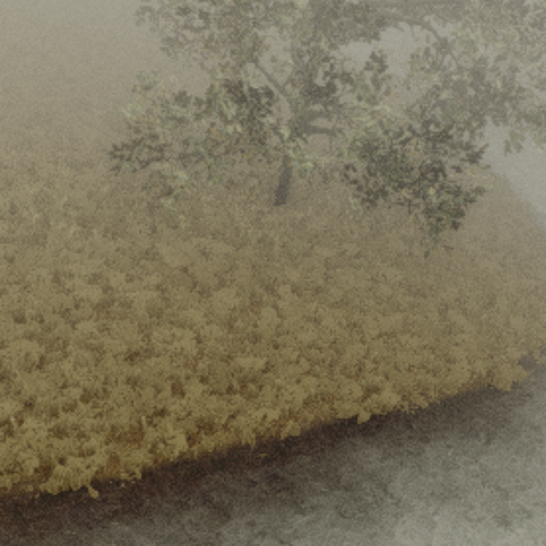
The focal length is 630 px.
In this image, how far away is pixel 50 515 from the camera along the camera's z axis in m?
10.2

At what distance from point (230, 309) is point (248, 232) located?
3709 mm

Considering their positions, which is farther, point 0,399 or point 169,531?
point 0,399

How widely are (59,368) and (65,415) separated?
1.31 m

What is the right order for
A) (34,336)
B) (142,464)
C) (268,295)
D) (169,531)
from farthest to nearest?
1. (268,295)
2. (34,336)
3. (142,464)
4. (169,531)

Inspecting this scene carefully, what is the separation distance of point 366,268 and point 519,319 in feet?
16.0

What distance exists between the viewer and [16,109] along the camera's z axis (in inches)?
846

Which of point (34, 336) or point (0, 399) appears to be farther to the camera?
point (34, 336)

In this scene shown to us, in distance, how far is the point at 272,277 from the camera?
54.9 ft

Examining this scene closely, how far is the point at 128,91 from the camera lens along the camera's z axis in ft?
88.3

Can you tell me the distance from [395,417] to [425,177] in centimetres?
644

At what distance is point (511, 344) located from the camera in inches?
684

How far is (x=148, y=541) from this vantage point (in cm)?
1021

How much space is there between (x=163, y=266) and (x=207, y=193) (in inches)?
186

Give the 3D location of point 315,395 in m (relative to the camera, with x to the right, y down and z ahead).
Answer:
(0.99, 2.68, 13.71)

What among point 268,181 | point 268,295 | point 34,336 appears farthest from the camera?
point 268,181

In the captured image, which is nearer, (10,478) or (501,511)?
(10,478)

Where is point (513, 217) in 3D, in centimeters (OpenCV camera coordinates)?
(1049, -242, 2604)

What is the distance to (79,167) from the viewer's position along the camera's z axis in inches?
797

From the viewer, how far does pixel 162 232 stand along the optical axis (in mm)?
17528

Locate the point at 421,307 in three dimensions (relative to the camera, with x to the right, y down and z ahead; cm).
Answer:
(434, 100, 1774)

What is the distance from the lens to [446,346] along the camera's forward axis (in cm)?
1598

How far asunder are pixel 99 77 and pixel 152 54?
5711 millimetres
